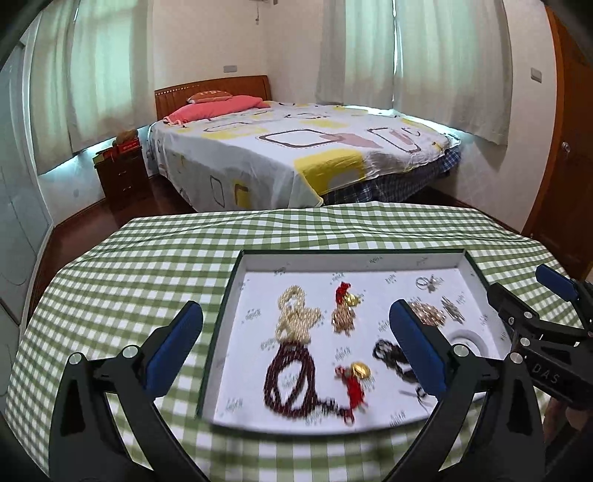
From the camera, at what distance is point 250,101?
6.023ft

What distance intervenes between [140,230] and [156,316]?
274 millimetres

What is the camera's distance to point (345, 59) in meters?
1.418

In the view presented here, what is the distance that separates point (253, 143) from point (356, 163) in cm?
29.6

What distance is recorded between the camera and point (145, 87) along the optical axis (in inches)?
54.82

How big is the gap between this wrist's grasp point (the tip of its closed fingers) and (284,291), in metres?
0.150

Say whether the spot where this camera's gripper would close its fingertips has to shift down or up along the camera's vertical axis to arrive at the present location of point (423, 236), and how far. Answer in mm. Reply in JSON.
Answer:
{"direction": "up", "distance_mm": 39}

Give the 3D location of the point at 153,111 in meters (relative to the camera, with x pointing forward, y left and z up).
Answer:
(1.582, 1.348, 1.201)

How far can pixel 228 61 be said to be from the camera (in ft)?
6.275

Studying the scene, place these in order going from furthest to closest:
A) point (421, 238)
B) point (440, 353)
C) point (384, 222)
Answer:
1. point (384, 222)
2. point (421, 238)
3. point (440, 353)

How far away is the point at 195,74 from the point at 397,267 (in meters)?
2.600

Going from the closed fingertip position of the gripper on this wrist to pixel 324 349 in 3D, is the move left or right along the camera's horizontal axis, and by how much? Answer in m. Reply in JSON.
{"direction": "right", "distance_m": 0.029}

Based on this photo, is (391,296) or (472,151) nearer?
(391,296)

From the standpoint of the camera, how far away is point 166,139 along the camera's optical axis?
121.6 centimetres

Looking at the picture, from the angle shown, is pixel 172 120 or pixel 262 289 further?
pixel 172 120

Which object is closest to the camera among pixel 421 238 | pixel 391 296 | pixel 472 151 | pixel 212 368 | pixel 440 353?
pixel 440 353

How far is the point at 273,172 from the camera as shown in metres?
0.498

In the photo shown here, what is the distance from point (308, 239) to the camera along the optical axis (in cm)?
35.3

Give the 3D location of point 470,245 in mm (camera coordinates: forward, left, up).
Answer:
(327, -315, -12)

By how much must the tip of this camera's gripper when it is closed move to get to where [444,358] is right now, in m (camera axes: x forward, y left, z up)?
(-0.068, -0.055, -0.009)

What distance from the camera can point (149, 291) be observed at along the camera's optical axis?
27.4 centimetres

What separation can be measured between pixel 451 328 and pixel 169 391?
0.323 meters

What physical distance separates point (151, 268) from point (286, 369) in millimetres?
262

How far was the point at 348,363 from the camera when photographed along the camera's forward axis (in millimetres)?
199

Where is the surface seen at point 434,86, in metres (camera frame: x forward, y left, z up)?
(1.069, -0.927, 1.024)

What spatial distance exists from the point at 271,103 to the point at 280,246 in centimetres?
233.0
